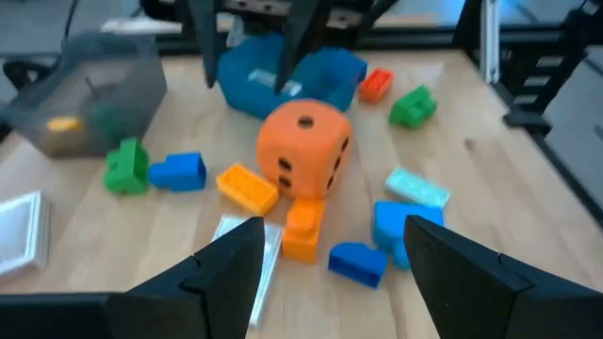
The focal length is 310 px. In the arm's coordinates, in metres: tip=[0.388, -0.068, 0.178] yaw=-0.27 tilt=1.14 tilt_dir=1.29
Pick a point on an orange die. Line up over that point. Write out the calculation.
Orange die: pixel (303, 150)
Going straight down, the gripper lands: below the picture
Error right in the picture ≈ -0.010 m
Error up in the picture ≈ 0.155 m
Picture right, in the arm's axes = (cos(yaw), sin(yaw)) = (cos(-0.27), sin(-0.27)) = (0.964, -0.267)
Picture up, in the arm's axes = (-sin(yaw), cos(yaw)) = (0.267, 0.964)
Move = error right × picture right + error up × picture up = -0.010 × (0.964, -0.267) + 0.155 × (0.267, 0.964) = (0.032, 0.152) m
Target = tip + move = (0.388, -0.068) + (0.032, 0.152) = (0.420, 0.084) m
Length of the move = √(0.032² + 0.152²) = 0.155 m
Lined up before the move (within 0.02 m)? 0.155 ≥ 0.02, so no
